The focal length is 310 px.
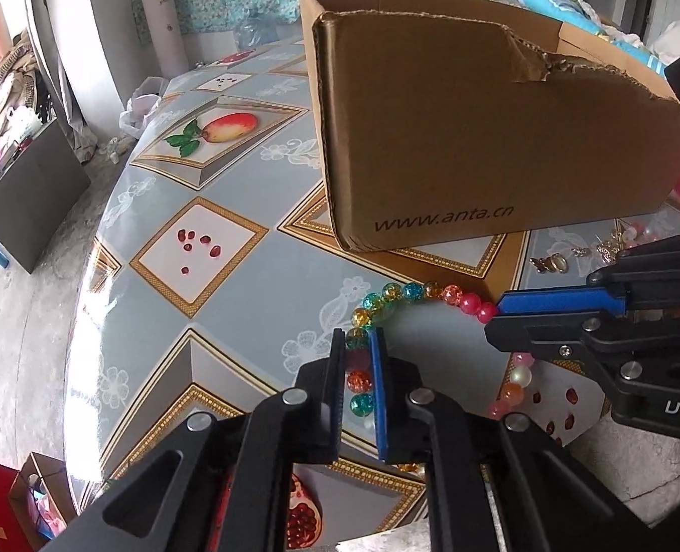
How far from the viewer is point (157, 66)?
1333 millimetres

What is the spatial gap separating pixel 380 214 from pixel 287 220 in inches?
2.54

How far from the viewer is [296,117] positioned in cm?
24.9

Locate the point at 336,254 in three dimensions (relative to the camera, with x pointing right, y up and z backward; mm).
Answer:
(-2, 11, -160)

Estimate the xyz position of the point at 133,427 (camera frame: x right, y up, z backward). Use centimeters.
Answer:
(-10.0, -7.3, -10.9)

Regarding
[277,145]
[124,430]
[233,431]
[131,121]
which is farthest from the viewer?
[131,121]

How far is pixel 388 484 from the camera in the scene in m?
0.10

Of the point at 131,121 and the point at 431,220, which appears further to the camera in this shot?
the point at 131,121

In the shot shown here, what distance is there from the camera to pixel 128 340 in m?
0.14

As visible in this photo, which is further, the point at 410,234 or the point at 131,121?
the point at 131,121

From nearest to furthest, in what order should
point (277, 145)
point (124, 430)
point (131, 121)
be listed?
point (124, 430)
point (277, 145)
point (131, 121)

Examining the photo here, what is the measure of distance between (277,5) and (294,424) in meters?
2.20

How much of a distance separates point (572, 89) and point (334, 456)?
15.4cm

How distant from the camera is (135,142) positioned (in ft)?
3.99

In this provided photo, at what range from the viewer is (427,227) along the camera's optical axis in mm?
146

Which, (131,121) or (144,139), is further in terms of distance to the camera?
(131,121)

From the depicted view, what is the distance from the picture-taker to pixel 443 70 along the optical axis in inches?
3.16

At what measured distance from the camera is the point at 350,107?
8.9cm

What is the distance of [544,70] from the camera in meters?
0.07

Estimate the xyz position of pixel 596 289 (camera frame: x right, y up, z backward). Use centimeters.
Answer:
(10.2, -0.7, -9.1)

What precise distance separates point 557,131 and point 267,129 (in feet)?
0.72

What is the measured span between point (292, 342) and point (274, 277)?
37 millimetres

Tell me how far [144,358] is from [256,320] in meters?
0.07
